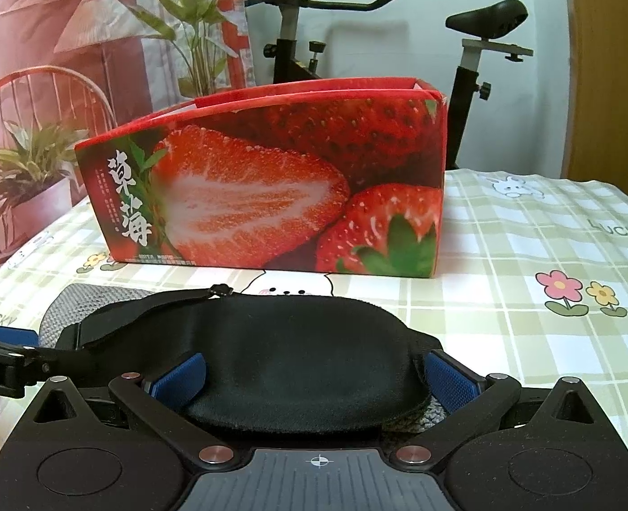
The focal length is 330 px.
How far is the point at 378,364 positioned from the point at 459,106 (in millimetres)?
918

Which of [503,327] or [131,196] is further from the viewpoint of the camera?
[131,196]

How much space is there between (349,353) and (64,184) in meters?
0.670

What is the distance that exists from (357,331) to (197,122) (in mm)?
168

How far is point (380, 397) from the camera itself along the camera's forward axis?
0.373 ft

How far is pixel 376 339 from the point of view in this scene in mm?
139

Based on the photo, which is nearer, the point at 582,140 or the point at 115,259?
the point at 115,259

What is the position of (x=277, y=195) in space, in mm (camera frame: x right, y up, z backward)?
(-24, 40, -222)

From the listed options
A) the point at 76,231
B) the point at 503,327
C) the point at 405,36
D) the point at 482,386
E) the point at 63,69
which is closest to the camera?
the point at 482,386

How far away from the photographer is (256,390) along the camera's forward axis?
120mm

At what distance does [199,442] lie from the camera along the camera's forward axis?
0.057m

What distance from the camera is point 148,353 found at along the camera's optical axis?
0.478 ft

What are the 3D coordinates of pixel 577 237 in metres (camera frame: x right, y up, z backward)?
(0.257, 0.023, -0.252)

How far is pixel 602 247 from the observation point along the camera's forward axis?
0.231 metres

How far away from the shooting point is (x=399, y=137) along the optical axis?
0.182m

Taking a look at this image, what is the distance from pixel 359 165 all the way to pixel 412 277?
0.089 meters

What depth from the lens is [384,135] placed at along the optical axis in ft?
0.602

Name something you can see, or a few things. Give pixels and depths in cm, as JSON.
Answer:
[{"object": "black eye mask", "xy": [287, 350], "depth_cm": 13.5}, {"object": "table", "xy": [533, 336], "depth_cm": 16.6}, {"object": "grey cloth", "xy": [69, 309], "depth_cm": 20.0}, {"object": "strawberry box", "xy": [269, 188], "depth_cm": 22.0}]
